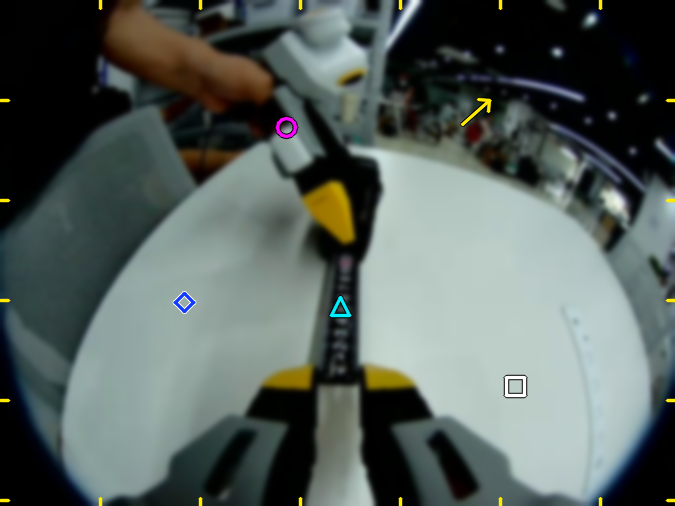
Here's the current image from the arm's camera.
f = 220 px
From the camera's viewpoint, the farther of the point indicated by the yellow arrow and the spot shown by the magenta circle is the point indicated by the yellow arrow.
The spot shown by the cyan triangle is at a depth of 15 cm.
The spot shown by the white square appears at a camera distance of 13 cm.
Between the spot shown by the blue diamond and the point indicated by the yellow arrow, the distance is 657 cm.
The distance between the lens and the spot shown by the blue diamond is 16 cm.
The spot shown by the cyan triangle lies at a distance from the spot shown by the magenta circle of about 14 cm.
